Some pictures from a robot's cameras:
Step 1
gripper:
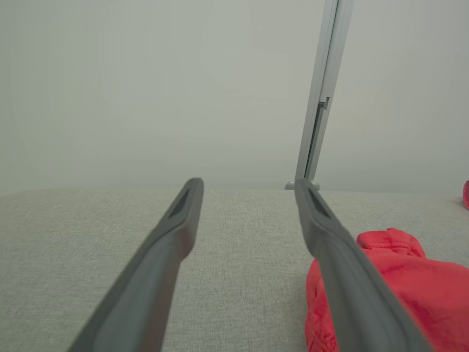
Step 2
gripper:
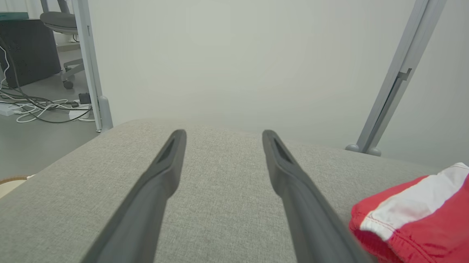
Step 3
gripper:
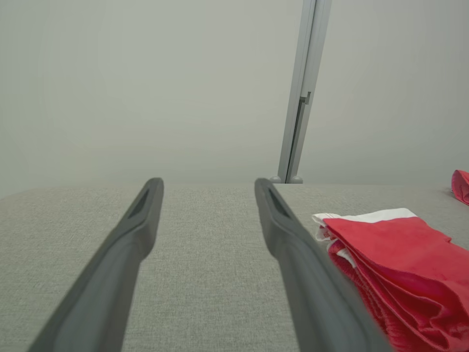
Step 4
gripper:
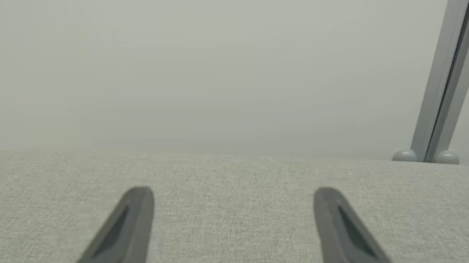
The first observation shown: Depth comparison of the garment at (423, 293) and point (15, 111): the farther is point (15, 111).
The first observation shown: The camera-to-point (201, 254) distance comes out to 28.4 cm.
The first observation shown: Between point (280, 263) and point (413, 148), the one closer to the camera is point (280, 263).
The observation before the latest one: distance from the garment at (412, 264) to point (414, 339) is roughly 6.6 cm
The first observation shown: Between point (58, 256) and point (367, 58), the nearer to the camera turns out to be point (58, 256).
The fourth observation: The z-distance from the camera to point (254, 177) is 37.0 cm.
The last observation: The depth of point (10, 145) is 77.8 cm.
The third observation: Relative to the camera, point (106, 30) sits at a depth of 56.5 cm.
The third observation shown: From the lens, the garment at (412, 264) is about 22.3 cm away.
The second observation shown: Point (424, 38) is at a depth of 50.1 cm.
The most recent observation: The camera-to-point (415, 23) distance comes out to 61.5 cm.
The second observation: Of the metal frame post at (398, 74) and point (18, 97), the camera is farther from point (18, 97).
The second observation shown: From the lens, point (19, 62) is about 145.0 cm away.
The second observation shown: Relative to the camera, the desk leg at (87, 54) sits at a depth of 76.7 cm.
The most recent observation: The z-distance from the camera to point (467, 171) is 39.2 cm.
